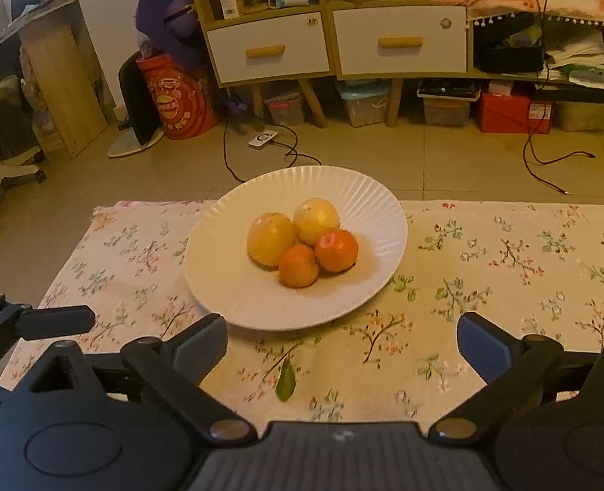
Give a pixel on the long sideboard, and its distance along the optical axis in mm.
(x=397, y=43), 905 mm
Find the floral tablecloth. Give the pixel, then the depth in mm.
(x=551, y=269), 300 mm
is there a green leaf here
yes
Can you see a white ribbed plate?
yes
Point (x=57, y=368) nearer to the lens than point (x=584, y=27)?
yes
